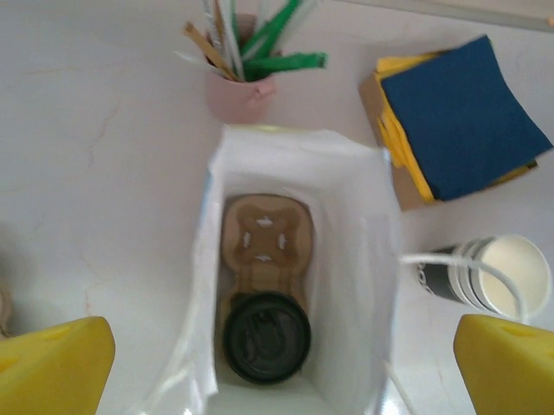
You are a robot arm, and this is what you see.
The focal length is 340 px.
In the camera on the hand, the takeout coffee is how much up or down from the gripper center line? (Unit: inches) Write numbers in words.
down: seven inches
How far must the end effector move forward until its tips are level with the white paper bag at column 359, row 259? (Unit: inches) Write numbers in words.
six inches
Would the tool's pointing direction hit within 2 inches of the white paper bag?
no
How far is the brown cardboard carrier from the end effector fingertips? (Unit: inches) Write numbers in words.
fifteen inches
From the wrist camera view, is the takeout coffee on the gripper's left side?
yes
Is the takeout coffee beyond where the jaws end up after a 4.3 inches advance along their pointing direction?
yes
